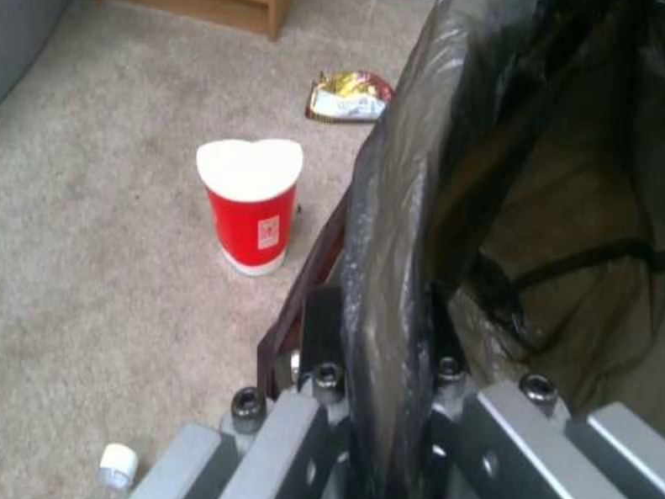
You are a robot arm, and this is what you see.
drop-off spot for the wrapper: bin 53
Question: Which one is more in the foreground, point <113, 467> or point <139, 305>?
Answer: point <113, 467>

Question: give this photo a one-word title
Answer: cleanup

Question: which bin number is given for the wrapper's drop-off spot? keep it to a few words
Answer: bin 53

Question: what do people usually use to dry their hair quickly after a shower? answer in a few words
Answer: a hair dryer

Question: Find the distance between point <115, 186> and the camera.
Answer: ~594 mm

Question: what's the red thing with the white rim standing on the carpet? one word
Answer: cup

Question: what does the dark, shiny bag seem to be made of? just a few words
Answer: thin plastic

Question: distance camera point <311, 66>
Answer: ~830 mm

